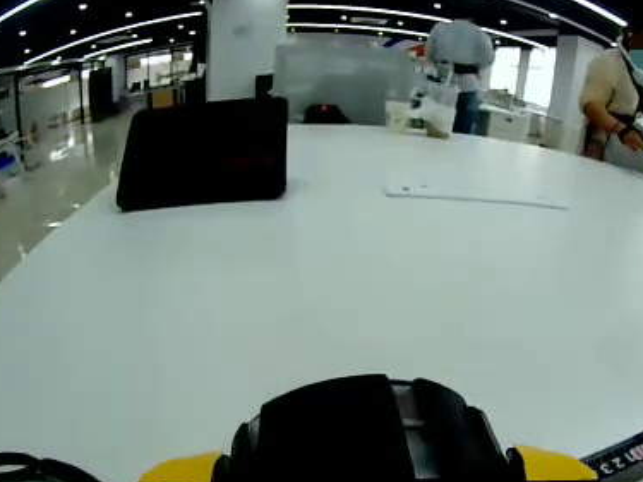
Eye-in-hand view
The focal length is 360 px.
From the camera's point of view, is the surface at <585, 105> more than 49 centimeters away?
Yep
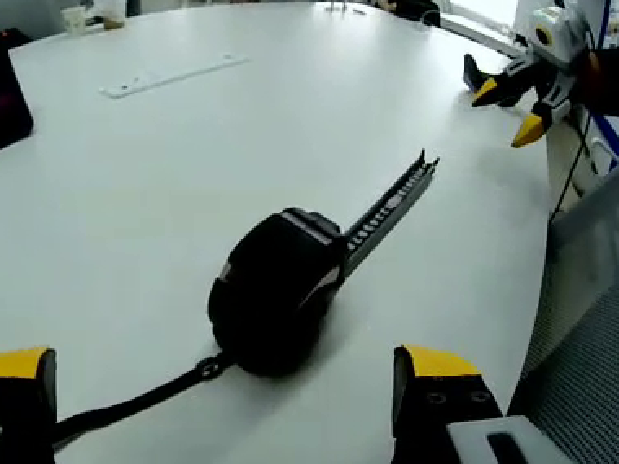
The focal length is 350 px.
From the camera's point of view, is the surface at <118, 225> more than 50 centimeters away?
Nope
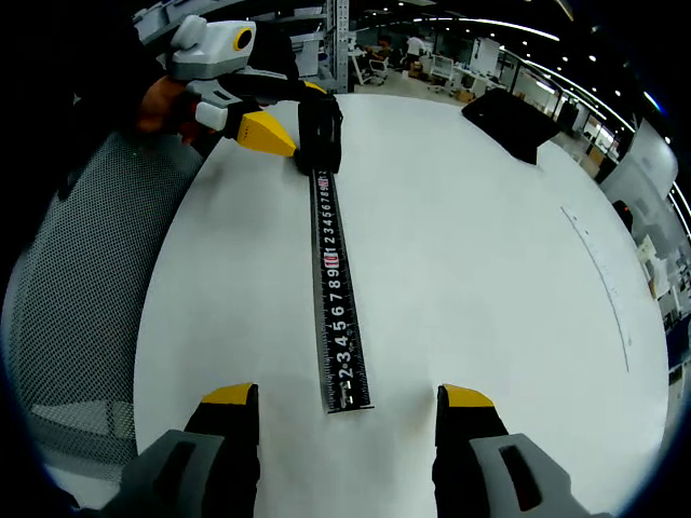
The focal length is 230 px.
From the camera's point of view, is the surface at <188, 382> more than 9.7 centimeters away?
Yep
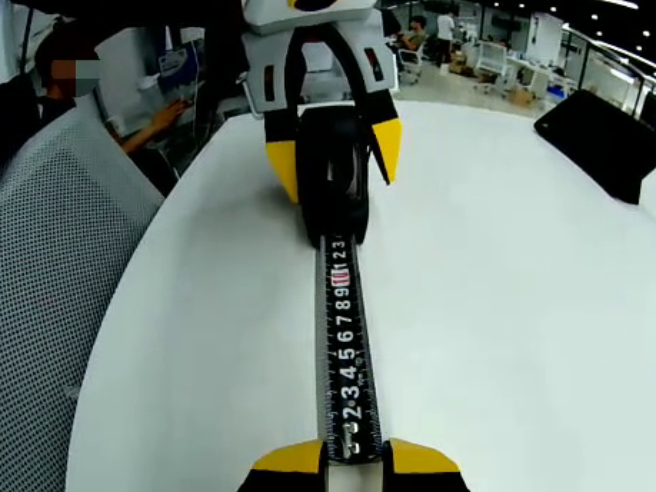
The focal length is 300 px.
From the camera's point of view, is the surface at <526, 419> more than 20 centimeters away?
Nope
